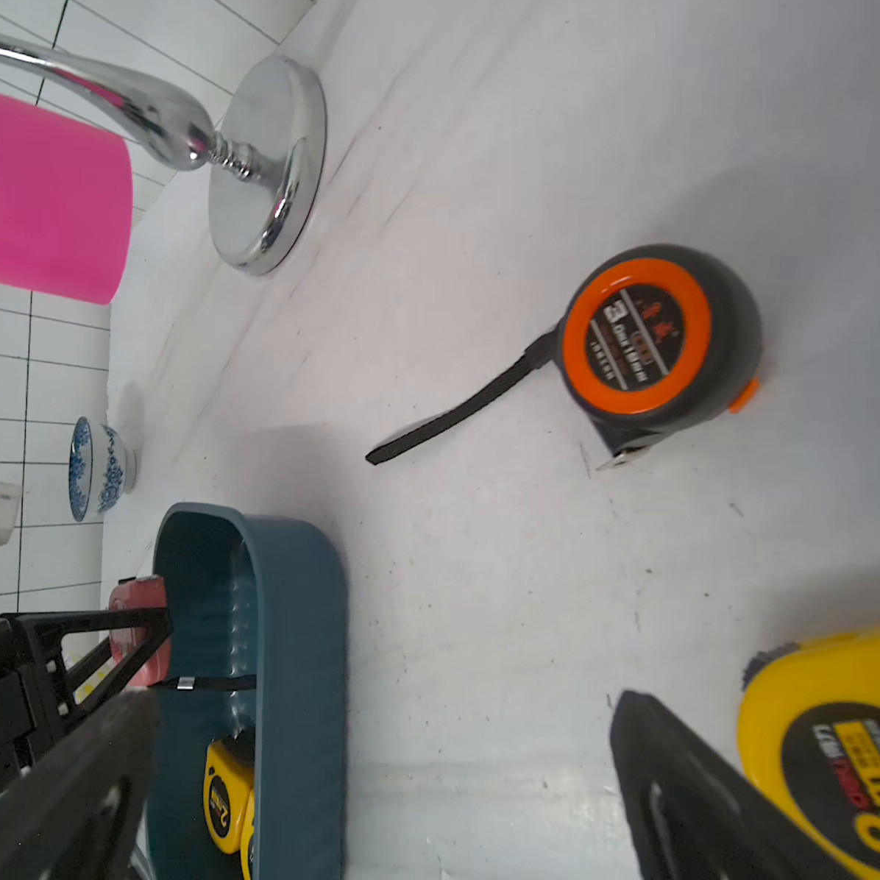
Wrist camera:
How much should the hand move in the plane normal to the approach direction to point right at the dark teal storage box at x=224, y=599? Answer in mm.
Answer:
127 mm left and 190 mm down
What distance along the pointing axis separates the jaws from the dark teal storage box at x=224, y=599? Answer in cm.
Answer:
23.1 cm
